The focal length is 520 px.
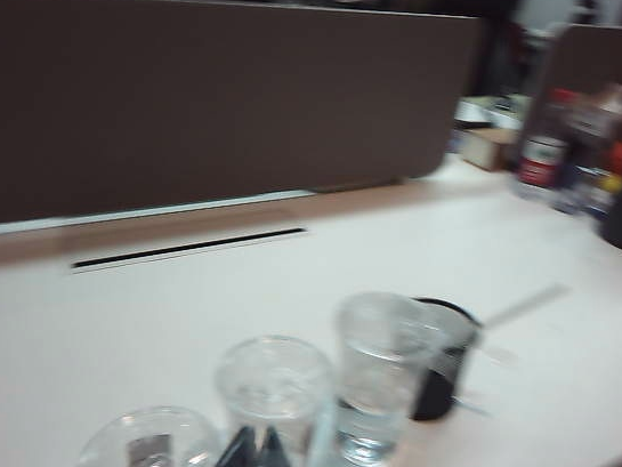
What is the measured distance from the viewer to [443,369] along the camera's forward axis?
1.699 ft

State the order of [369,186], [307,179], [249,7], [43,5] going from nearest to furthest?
[43,5] < [249,7] < [307,179] < [369,186]

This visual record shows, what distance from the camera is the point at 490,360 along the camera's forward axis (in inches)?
25.12

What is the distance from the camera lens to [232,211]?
0.954 metres

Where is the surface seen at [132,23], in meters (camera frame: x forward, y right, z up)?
(0.740, -0.252, 0.297)

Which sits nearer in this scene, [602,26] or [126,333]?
[126,333]

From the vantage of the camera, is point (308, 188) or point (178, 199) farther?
point (308, 188)

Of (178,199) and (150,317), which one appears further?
(178,199)

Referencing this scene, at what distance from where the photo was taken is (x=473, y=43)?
3.383 feet

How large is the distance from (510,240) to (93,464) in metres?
0.798

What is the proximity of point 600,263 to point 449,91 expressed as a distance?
438 mm

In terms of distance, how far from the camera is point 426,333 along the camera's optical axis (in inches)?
17.06

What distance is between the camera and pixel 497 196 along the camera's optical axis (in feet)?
3.732

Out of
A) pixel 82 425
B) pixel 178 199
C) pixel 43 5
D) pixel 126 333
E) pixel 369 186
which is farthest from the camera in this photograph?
pixel 369 186

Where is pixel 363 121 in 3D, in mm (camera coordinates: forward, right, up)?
(1012, 102, 218)

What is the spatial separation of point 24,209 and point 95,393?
0.396 m

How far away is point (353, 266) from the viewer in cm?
81.3

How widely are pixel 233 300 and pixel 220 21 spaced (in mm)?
425

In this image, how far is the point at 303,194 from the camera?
3.460 feet

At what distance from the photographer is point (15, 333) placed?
2.008 feet

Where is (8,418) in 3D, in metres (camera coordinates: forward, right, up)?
(0.505, -0.295, -0.181)

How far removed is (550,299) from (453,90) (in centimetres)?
49.5

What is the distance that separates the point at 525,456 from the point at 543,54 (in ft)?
2.770
